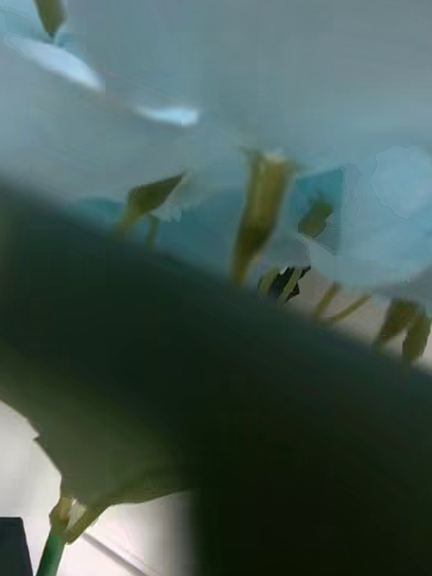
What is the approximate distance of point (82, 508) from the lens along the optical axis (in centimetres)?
16.3

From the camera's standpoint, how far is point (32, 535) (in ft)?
0.550

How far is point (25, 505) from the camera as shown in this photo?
16.5cm

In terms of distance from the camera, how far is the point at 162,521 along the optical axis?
159 mm

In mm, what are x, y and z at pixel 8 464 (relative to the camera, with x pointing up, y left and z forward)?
(-62, 72, 163)

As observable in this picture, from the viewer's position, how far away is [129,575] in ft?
0.542

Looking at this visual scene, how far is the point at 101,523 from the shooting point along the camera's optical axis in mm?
163

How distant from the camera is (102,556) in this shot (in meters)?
0.165

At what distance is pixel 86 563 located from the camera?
0.547ft

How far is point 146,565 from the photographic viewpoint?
0.536 feet
